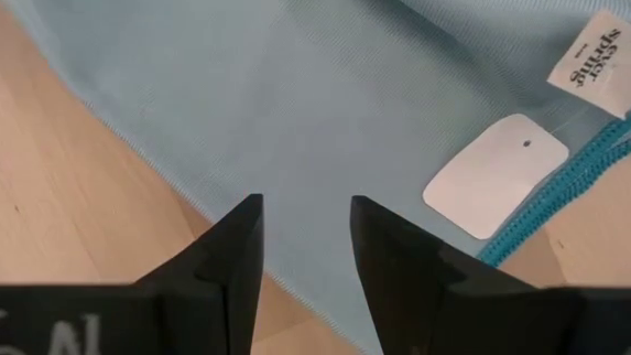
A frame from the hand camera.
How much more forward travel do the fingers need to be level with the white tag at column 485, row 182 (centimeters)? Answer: 3.9 centimeters.
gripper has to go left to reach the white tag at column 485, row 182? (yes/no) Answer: No.
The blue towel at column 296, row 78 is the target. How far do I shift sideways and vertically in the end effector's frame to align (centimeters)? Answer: 0.3 centimeters to the left and 3.4 centimeters up.
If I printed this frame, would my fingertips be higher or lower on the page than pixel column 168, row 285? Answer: Higher.
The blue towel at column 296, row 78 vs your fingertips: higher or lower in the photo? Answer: Higher.
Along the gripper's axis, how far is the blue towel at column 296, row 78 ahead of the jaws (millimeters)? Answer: 55 millimeters.
